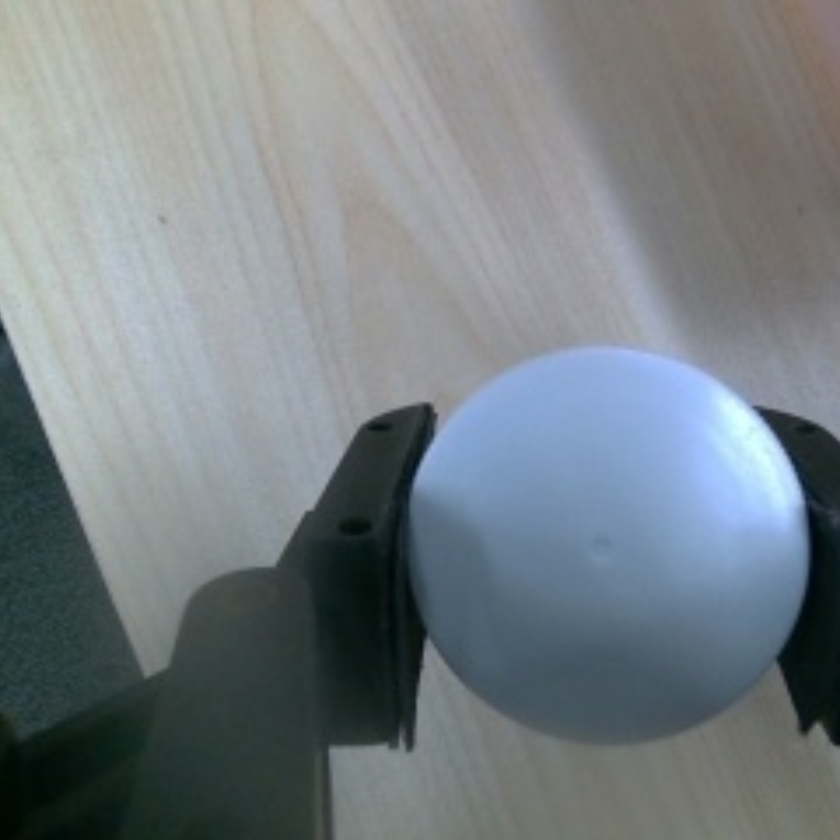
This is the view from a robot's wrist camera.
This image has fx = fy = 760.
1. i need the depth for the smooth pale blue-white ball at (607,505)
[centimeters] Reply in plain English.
The distance between the lens and the smooth pale blue-white ball at (607,505) is 7.6 cm.
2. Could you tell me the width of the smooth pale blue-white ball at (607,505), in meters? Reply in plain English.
The smooth pale blue-white ball at (607,505) measures 0.041 m across.
